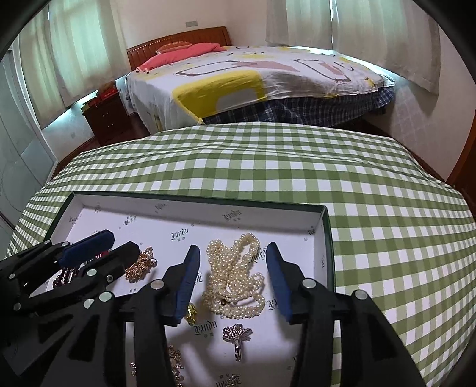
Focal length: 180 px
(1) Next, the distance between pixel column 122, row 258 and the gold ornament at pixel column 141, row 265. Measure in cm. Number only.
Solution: 4.1
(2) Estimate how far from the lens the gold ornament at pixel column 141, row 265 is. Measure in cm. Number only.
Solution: 14.8
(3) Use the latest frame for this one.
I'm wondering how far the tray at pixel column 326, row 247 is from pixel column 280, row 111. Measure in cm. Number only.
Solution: 42.1
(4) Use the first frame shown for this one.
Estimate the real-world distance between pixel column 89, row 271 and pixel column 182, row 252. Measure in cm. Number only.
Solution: 8.9
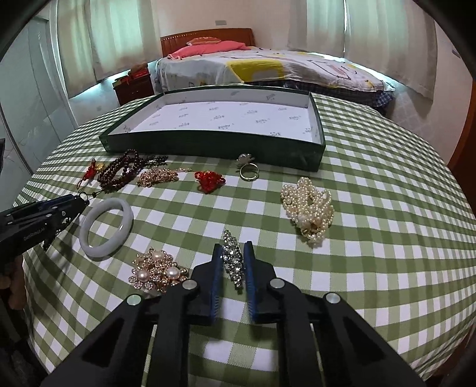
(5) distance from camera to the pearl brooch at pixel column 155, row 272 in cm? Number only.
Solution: 11.1
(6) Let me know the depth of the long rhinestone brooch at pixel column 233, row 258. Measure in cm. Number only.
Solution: 12.1
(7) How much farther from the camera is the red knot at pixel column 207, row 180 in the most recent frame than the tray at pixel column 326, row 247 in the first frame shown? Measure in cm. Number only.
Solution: 5.2
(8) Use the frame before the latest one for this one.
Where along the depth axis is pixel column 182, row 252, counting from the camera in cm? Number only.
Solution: 15.8
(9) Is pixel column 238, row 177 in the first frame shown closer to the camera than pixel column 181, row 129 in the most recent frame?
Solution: yep
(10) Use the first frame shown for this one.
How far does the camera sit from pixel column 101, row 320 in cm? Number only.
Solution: 4.8
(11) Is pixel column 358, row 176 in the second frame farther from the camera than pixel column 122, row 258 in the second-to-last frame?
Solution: yep
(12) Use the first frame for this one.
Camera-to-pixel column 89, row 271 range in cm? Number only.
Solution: 8.0
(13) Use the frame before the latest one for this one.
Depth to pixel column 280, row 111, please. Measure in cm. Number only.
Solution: 42.6
